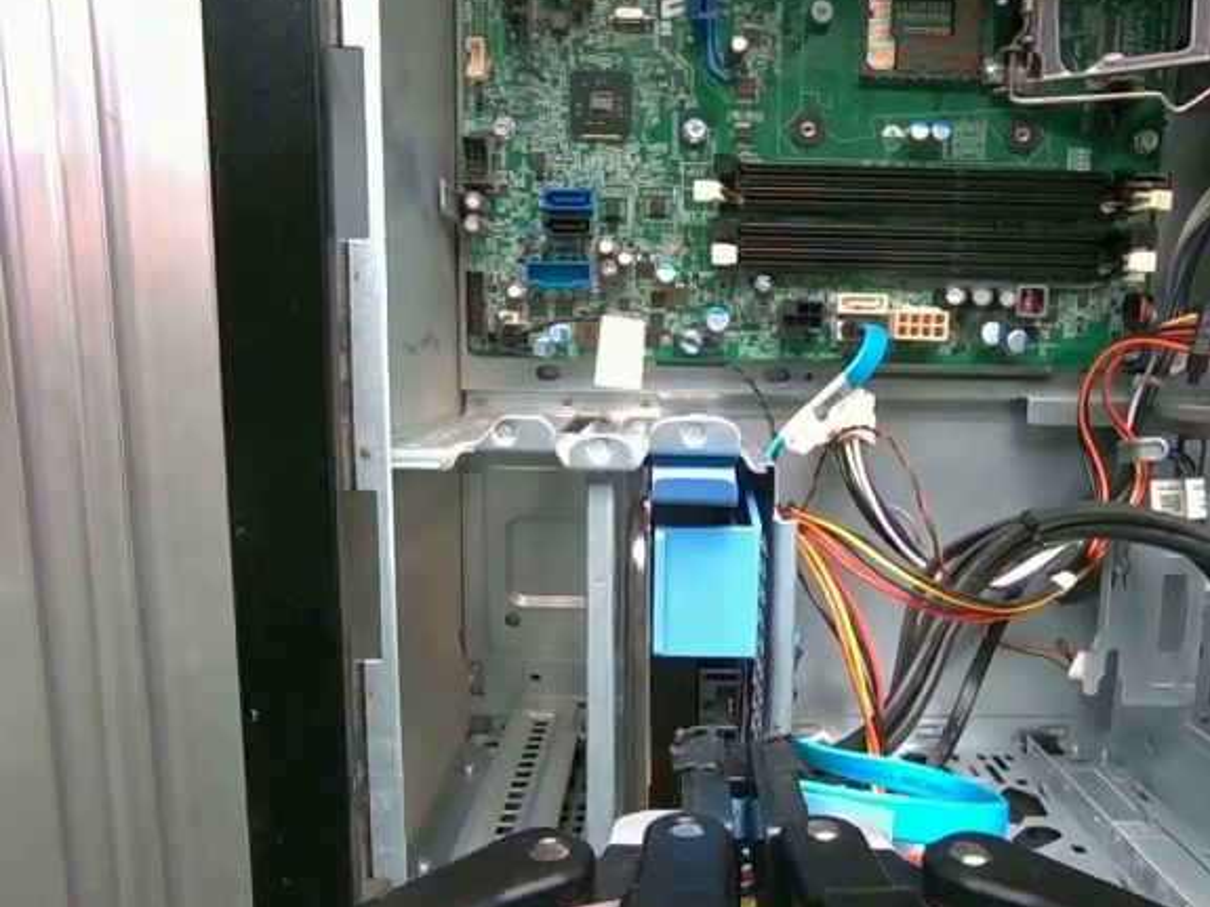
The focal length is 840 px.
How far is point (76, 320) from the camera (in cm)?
31.8
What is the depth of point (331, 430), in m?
0.147
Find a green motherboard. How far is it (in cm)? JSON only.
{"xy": [760, 152], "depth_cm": 29.8}
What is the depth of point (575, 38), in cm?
29.3
